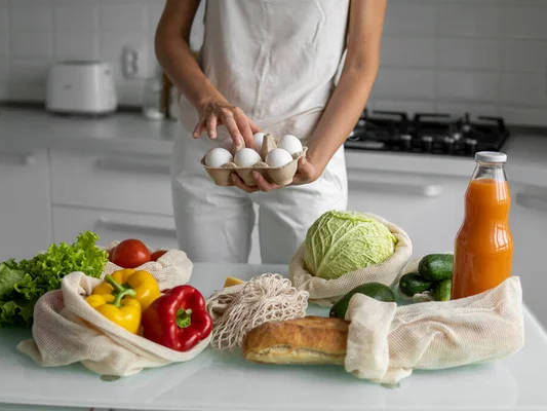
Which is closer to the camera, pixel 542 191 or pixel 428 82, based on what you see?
pixel 542 191

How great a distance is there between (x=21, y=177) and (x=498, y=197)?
1.99 meters

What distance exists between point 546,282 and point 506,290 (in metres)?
1.23

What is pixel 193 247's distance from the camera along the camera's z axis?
1943mm

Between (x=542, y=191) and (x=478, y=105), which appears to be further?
(x=478, y=105)

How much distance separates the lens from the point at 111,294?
48.6 inches

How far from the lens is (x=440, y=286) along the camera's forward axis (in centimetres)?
143

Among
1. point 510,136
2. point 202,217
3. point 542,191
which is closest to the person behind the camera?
point 202,217

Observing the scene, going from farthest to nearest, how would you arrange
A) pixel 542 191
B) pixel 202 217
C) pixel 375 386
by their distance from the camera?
pixel 542 191
pixel 202 217
pixel 375 386

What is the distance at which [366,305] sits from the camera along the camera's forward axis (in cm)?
122

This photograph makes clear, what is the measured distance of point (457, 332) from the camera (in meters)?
1.20

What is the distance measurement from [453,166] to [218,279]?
1.10m

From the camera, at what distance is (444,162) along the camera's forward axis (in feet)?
8.03

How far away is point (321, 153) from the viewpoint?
5.69 feet

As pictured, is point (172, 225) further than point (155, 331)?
Yes

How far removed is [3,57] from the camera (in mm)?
3408

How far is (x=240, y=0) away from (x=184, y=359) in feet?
3.15

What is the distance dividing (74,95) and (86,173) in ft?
1.46

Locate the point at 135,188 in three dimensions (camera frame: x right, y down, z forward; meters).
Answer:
(-0.45, -0.06, 2.77)

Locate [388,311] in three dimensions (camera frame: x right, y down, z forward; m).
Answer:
(0.17, 0.15, 1.22)

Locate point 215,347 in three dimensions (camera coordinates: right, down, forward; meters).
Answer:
(-0.09, 0.21, 1.26)

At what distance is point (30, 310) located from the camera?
131 cm

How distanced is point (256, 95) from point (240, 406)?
0.95 meters
